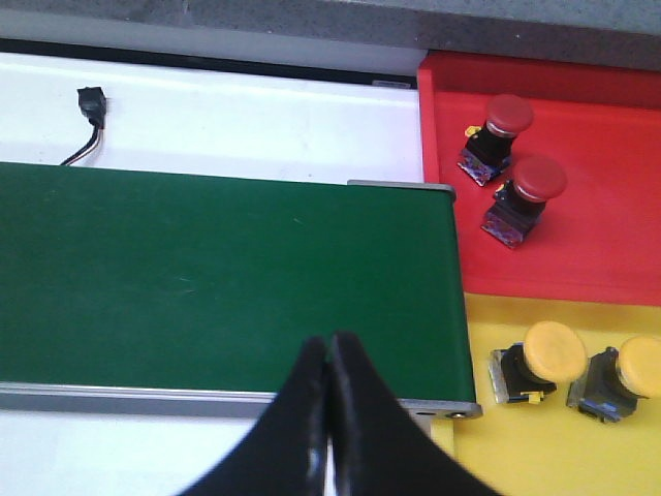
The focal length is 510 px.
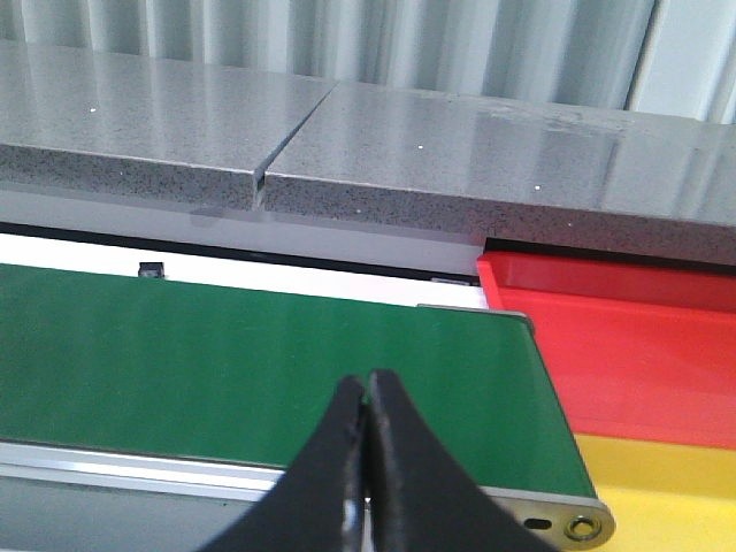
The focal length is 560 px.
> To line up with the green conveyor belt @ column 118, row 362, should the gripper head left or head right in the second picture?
left
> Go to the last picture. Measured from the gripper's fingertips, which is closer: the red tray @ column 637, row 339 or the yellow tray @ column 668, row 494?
the yellow tray
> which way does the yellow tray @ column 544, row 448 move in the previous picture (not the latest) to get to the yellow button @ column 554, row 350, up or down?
up
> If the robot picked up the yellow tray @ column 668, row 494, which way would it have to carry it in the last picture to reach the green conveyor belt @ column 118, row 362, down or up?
up
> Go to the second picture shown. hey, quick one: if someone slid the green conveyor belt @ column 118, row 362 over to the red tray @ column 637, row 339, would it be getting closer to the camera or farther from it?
farther
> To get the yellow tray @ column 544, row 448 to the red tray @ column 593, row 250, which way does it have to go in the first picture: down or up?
up
